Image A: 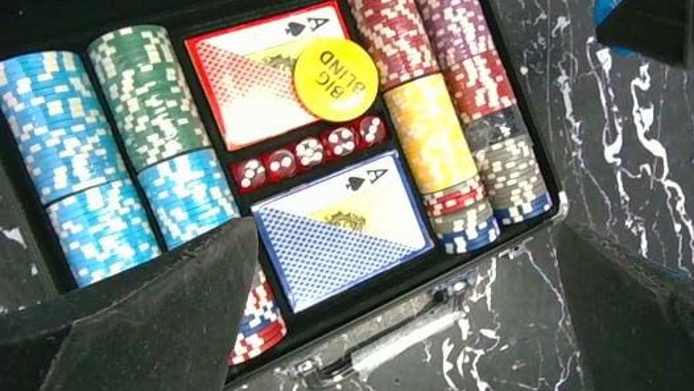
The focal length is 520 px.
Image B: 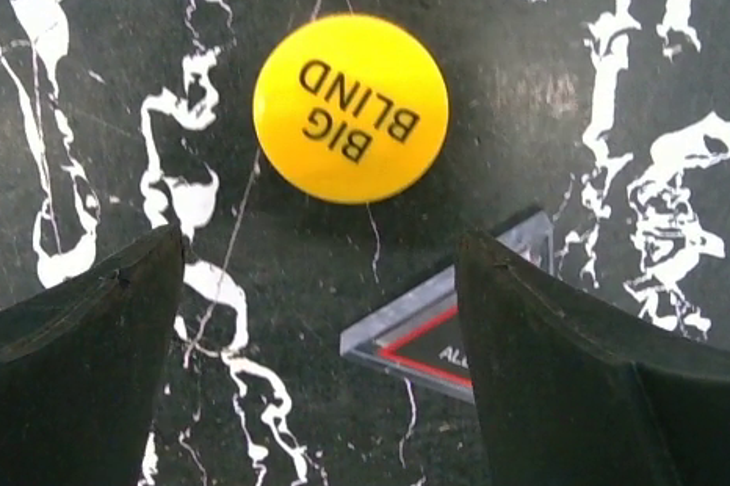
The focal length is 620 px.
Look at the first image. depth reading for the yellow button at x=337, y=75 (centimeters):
30.4
